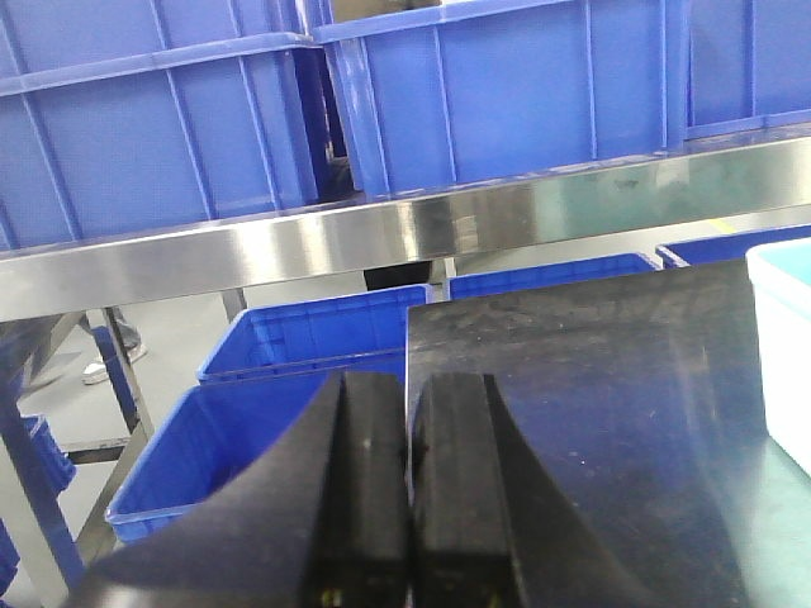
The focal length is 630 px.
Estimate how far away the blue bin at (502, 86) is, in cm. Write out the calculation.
Physical size ≈ 32.2 cm
Endpoints: (340, 112), (688, 57)
Size in pixels = √((688 − 340)² + (112 − 57)²) = 352 px
Distance = focal length × physical size ÷ size in pixels = 630 × 32.2 ÷ 352 = 57.6 cm
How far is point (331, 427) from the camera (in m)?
0.095
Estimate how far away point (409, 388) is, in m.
0.452
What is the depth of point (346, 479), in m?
0.089
